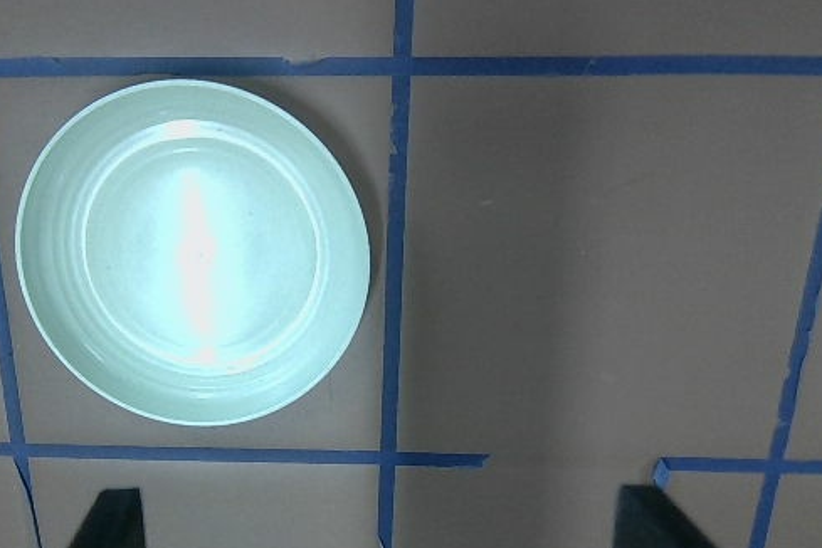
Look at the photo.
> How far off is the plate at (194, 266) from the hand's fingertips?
31.3 centimetres.
